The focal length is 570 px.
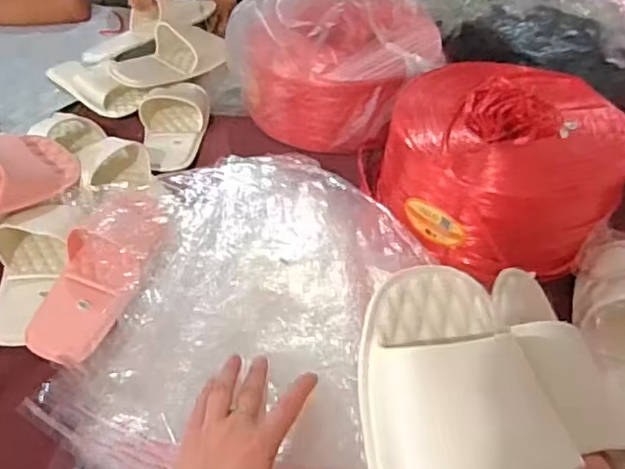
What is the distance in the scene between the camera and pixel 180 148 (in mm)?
841

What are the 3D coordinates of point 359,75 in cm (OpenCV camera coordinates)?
(6.0, -20.8, 77.4)

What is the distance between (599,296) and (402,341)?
321 millimetres

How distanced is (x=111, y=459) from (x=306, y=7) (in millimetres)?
634

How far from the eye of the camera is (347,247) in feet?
2.00

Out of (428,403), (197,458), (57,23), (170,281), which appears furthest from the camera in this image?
(57,23)

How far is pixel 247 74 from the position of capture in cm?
84.1

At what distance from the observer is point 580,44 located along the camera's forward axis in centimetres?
88.1

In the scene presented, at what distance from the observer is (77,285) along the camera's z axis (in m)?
0.61

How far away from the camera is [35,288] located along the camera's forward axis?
2.019 feet

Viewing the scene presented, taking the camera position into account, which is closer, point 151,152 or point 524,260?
point 524,260

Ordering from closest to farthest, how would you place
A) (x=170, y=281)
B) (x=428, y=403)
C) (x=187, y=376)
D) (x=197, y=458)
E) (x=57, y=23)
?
(x=428, y=403), (x=197, y=458), (x=187, y=376), (x=170, y=281), (x=57, y=23)

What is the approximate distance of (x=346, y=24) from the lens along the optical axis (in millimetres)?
825

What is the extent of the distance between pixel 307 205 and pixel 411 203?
0.381 ft

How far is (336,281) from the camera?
57.2cm

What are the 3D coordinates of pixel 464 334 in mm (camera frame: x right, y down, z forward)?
(100, 66, 390)

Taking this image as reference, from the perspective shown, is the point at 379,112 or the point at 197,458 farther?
the point at 379,112

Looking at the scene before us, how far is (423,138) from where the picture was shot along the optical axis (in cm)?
65.1

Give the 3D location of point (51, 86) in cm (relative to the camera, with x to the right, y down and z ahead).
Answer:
(-48.1, -27.5, 102.6)

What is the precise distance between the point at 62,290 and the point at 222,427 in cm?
28.9

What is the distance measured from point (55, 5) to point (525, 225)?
1087mm

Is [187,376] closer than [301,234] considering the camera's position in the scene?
Yes

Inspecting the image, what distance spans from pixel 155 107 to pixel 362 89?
0.36 metres
